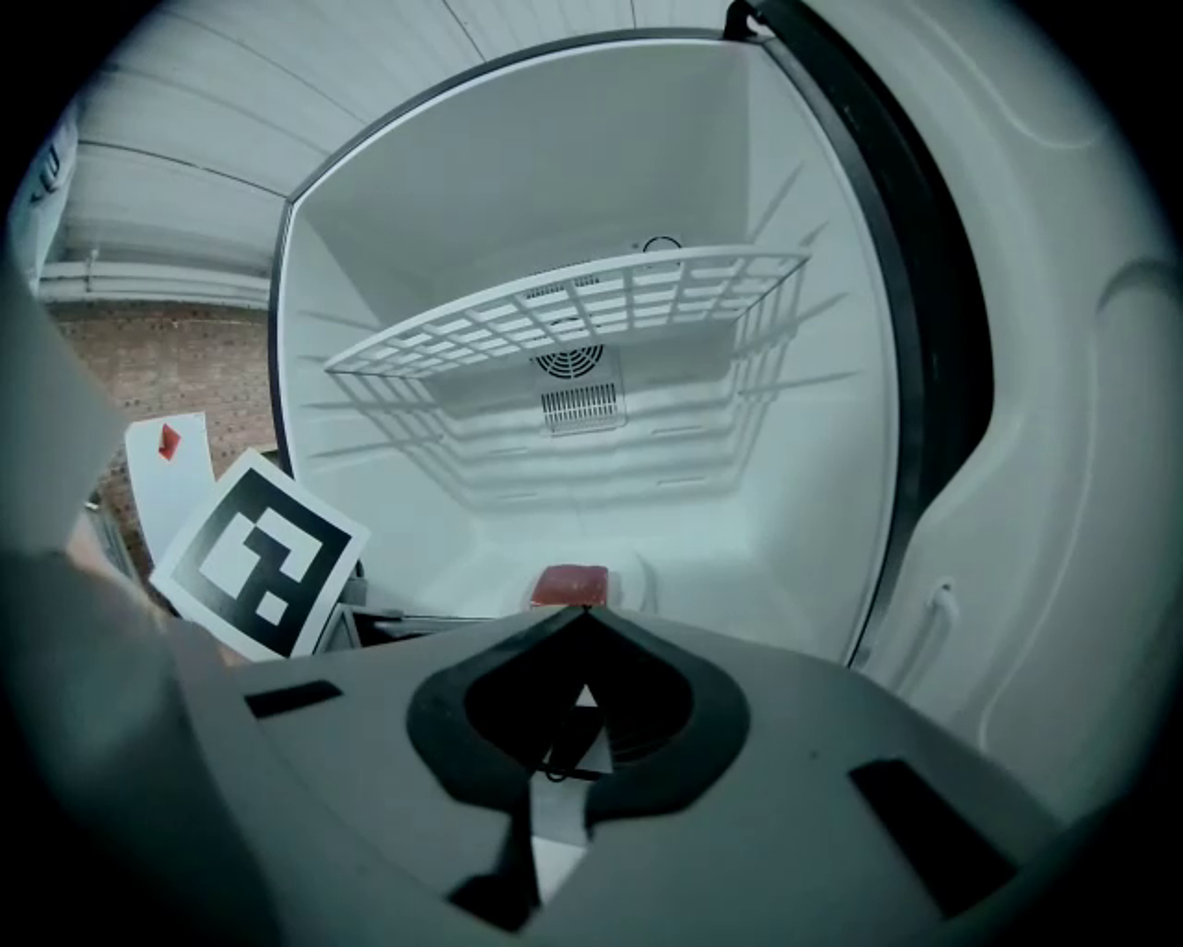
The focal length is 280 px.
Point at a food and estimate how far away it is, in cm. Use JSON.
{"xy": [570, 585], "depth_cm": 23.5}
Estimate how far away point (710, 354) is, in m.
0.276
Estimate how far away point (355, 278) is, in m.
0.190
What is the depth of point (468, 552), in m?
0.343
